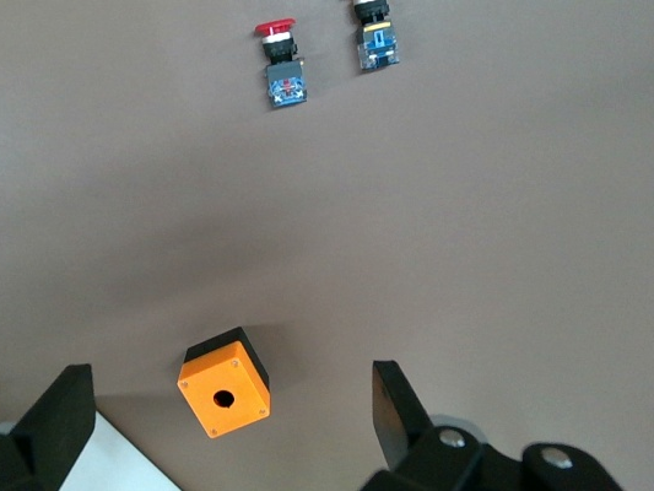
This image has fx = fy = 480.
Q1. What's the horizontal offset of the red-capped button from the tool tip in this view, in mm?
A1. 23 mm to the right

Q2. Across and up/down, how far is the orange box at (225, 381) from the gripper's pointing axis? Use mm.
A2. 26 mm to the left, then 164 mm down

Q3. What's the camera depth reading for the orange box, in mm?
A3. 486 mm

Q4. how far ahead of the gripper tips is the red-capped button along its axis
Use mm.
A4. 289 mm

